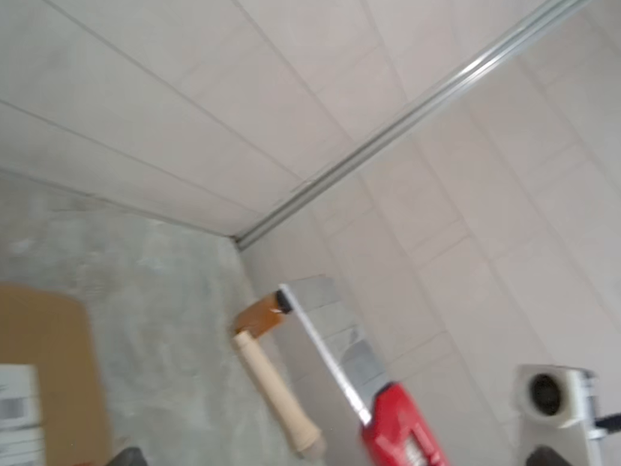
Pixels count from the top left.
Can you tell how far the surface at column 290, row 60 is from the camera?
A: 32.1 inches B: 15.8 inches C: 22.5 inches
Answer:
C: 22.5 inches
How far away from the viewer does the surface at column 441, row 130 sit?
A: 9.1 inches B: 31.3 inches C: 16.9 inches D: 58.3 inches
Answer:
B: 31.3 inches
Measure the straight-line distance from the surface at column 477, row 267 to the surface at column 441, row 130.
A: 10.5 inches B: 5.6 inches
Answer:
A: 10.5 inches
